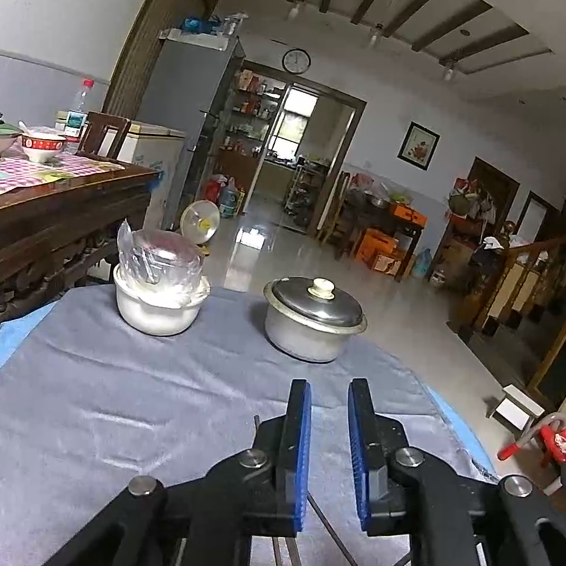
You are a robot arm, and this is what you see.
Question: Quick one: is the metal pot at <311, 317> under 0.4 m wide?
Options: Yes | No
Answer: Yes

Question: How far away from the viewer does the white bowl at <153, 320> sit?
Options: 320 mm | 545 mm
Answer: 545 mm

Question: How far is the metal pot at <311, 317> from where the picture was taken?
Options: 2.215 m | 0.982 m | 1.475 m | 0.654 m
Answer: 0.654 m

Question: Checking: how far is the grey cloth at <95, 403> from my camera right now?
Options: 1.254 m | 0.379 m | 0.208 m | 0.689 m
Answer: 0.379 m

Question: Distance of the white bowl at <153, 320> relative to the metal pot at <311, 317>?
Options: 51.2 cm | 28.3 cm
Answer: 28.3 cm

